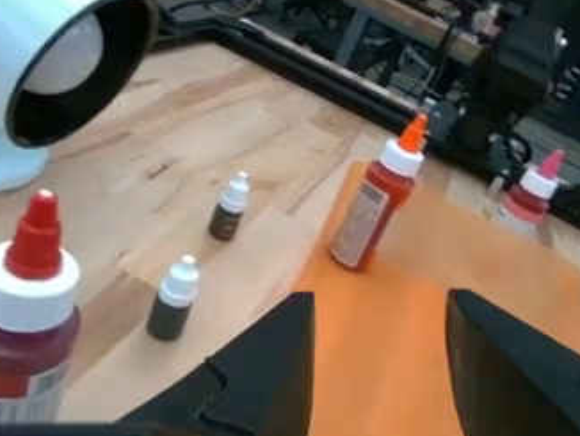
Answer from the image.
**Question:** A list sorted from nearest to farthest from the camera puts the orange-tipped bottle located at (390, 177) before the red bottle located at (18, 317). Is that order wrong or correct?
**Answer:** wrong

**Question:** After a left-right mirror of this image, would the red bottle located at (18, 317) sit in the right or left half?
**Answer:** right

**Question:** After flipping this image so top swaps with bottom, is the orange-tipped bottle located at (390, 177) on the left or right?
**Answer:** right

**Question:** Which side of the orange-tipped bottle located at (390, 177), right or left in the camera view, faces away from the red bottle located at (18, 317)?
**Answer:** right

